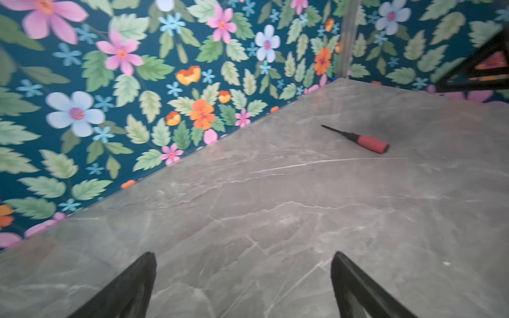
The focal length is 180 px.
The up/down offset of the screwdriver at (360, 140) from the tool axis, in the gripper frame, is 54 millimetres down.
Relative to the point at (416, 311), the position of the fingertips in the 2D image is higher.
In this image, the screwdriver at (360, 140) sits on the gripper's right.
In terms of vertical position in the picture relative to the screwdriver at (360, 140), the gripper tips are further down.
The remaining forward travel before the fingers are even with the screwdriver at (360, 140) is 311 millimetres.
